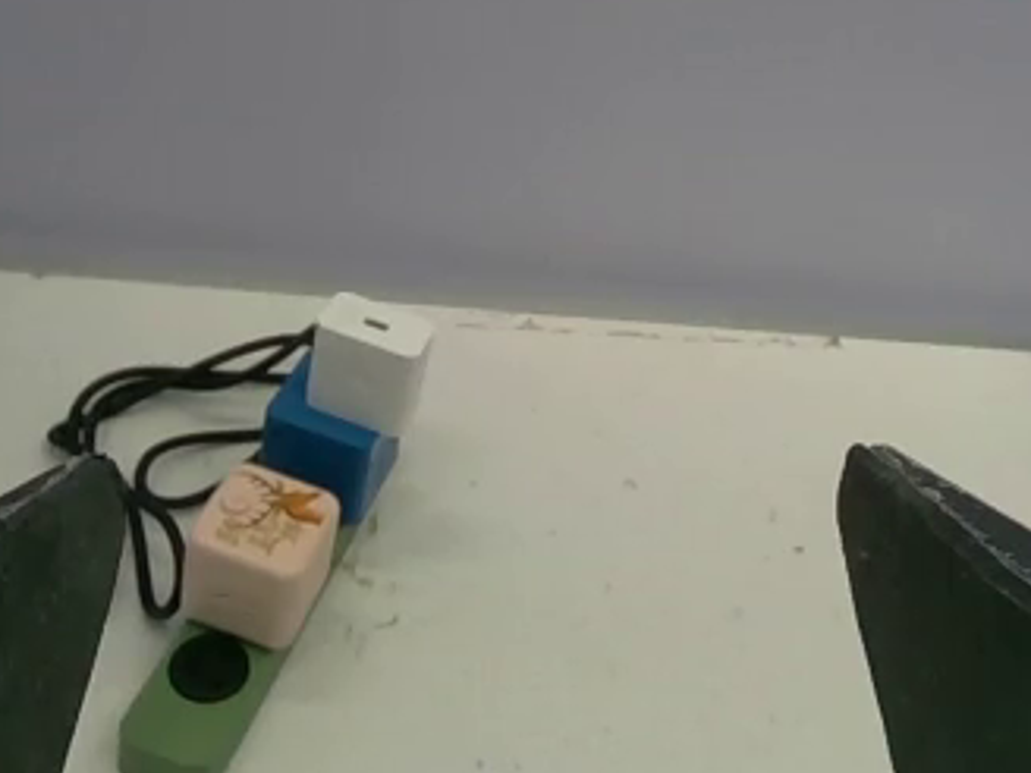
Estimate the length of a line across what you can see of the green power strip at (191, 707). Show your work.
Actual size ≈ 4.9 cm
Edge pixels: (148, 684), (243, 734)
Size in pixels = √((243 - 148)² + (734 - 684)²) = 107 px
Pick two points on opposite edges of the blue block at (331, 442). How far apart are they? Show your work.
Actual size ≈ 7.0 cm
Edge pixels: (274, 400), (382, 481)
Size in pixels = √((382 - 274)² + (481 - 400)²) = 135 px
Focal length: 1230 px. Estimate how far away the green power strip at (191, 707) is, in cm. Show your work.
Distance from the camera = focal length · actual size / size in pixels = 1230 · 4.9 / 107 = 56.3 cm
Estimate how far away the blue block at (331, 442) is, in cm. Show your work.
Distance from the camera = focal length · actual size / size in pixels = 1230 · 7.0 / 135 = 63.8 cm
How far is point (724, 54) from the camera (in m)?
0.805
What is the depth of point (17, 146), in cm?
78.5
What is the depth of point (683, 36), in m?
0.793
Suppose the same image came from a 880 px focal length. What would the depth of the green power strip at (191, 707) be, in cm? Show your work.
Distance from the camera = focal length · actual size / size in pixels = 880 · 4.9 / 107 = 40.3 cm
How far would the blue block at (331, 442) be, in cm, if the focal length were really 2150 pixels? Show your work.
Distance from the camera = focal length · actual size / size in pixels = 2150 · 7.0 / 135 = 111.5 cm
